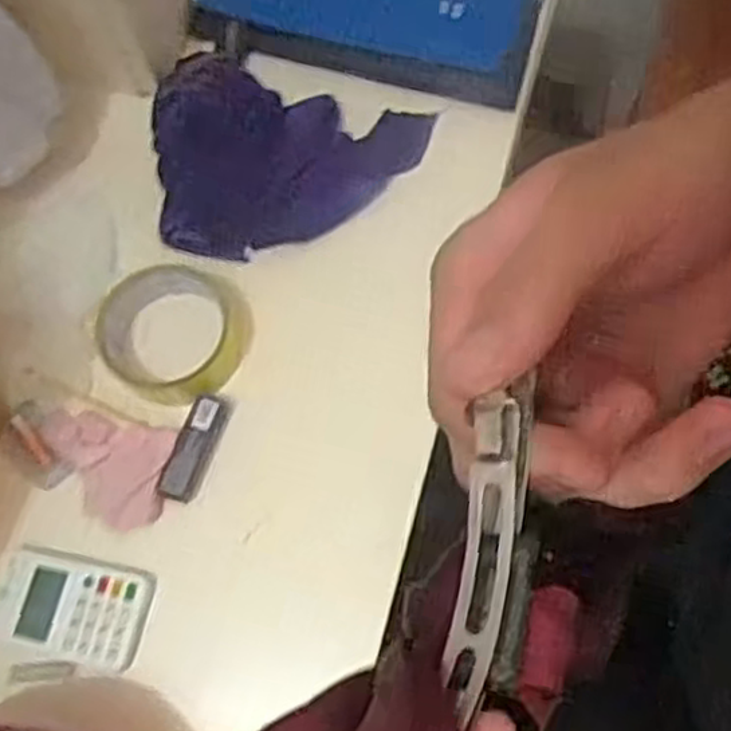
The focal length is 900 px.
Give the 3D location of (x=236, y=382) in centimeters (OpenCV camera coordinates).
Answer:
(-8.6, 1.1, 60.8)

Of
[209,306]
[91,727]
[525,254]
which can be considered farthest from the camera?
[209,306]

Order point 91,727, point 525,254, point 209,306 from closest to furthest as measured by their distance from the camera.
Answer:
1. point 525,254
2. point 91,727
3. point 209,306

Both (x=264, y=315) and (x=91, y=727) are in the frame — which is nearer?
(x=91, y=727)

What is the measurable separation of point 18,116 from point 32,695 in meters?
0.351

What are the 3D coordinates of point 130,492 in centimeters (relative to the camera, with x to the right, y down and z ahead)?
(-14.3, 7.7, 56.3)

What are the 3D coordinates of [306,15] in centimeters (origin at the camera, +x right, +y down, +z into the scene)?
(-4.3, -25.2, 64.2)

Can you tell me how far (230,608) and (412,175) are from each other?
1.034 ft

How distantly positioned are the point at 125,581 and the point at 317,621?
4.64 inches

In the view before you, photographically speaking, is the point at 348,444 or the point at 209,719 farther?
the point at 348,444

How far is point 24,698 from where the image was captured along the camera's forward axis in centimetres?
54.2

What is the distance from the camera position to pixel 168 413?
596 millimetres

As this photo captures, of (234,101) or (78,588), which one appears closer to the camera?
(78,588)

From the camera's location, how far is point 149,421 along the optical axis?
1.949 feet

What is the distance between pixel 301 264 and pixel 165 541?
0.671 ft

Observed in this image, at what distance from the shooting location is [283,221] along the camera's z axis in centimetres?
62.9

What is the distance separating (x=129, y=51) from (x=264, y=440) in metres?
0.279

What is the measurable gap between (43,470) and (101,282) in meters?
0.132

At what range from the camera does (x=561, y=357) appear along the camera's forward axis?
24.7cm

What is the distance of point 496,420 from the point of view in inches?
7.74

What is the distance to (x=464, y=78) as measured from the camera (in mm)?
646

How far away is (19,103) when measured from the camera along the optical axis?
57.8cm

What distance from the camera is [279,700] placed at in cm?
54.8
